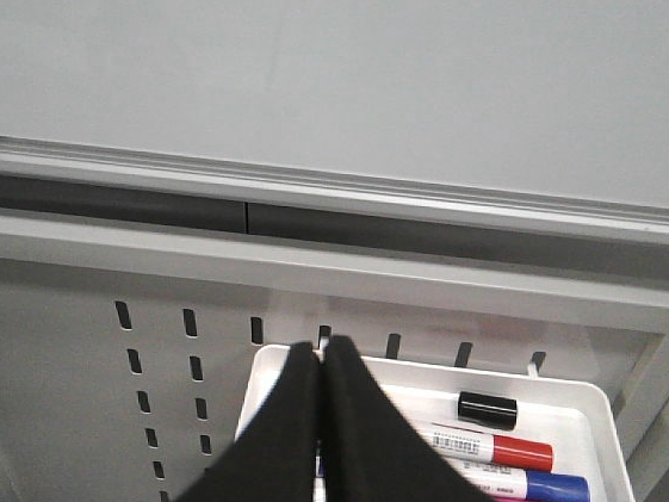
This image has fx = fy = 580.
Report the depth value at the perforated panel at pixel (81, 355). (in cm) Just the number.
38.1
Is the distance from the camera to point (495, 159) greater than the distance to point (476, 473)?
nope
What's the distance to point (255, 171) from the camera position in cm? Just the number.
27.3
depth of the white tray at pixel (587, 402)
(in cm) Just the number.
34.9
i need the depth for the loose black cap at pixel (488, 407)
(in cm) Just the number.
34.8
Range to point (607, 324) in cm? Just the number.
31.1
i need the depth for point (80, 280)
(in cm) Just the number.
33.8
